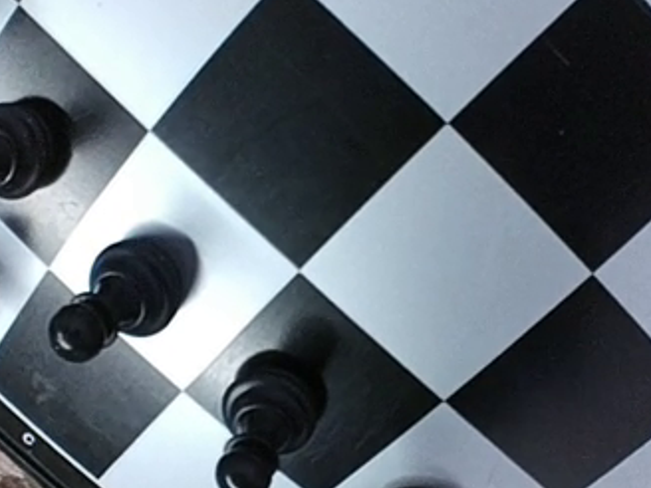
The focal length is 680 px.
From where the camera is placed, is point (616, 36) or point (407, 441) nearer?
point (616, 36)

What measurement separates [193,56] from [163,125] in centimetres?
1.2

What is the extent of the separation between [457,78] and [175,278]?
52mm

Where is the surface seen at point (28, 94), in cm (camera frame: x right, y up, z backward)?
(-4.9, 2.4, -10.3)

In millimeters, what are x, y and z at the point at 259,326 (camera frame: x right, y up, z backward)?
(-11, -13, -108)

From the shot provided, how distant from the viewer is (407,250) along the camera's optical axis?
0.100m

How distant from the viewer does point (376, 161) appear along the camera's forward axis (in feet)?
0.318

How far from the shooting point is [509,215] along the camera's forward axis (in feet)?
0.316

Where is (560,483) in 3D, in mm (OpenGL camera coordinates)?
(41, -42, -109)

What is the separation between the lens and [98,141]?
0.103m

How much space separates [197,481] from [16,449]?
0.132 feet

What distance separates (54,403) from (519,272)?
0.088 metres

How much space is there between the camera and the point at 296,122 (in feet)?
0.319

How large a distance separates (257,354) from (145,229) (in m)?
0.027

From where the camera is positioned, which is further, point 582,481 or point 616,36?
point 582,481

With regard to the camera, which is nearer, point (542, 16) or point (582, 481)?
point (542, 16)

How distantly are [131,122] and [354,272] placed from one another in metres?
0.041

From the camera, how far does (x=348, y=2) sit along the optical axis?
0.298 ft

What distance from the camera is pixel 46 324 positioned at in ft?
0.378

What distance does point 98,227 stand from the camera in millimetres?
107

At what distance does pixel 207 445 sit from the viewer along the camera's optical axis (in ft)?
0.385
